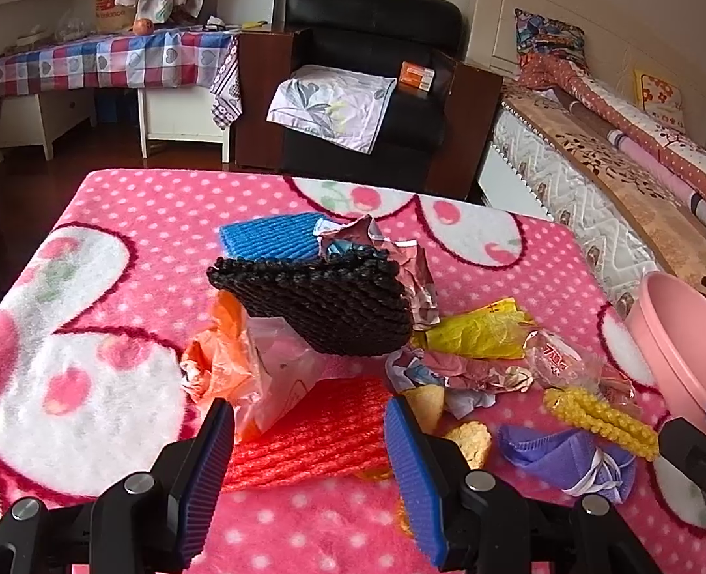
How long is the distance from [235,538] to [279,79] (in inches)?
54.06

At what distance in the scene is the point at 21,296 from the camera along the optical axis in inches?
8.20

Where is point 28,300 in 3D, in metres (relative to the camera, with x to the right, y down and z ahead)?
(-0.220, 0.007, 0.209)

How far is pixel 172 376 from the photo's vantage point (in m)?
0.20

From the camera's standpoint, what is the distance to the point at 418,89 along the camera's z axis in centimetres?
150.6

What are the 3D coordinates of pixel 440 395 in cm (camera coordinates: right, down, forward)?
(4.8, 5.7, 20.6)

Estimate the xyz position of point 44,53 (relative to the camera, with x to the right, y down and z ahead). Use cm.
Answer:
(-119.3, -97.4, 104.5)

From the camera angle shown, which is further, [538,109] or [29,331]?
[538,109]

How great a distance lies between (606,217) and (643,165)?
0.37 m

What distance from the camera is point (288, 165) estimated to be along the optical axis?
4.682 ft

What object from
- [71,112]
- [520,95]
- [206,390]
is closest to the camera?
[206,390]

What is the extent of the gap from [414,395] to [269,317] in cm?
8.8

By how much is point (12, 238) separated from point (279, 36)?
3.704ft

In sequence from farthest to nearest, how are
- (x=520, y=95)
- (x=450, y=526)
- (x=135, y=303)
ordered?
1. (x=520, y=95)
2. (x=135, y=303)
3. (x=450, y=526)

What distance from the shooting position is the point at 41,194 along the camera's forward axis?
1.19 meters

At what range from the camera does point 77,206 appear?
295 millimetres

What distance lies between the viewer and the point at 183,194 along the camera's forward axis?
13.15 inches

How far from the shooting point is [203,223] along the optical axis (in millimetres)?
315

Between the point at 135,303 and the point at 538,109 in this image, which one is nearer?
the point at 135,303

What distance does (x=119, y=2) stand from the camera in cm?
108.9

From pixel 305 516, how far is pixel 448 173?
1445 millimetres

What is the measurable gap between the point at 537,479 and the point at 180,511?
0.664 feet
